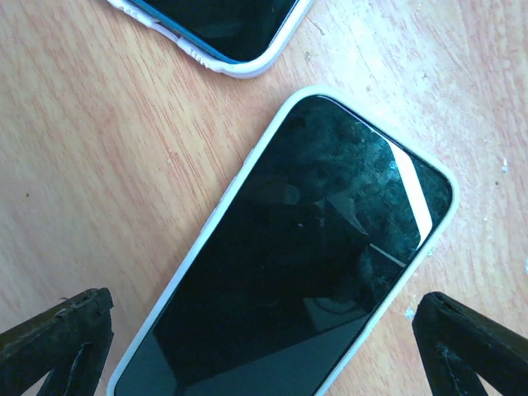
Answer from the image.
Which horizontal side of the white case at (325, 91) does the robot's hand occupy in the photo?
Left.
As pictured, are the gripper fingers to the right or the left of the phone at (334, 208)?
Left.
To get the white case at (325, 91) to the phone at (334, 208), which way does it have to go in the frame: down or up?
Down.
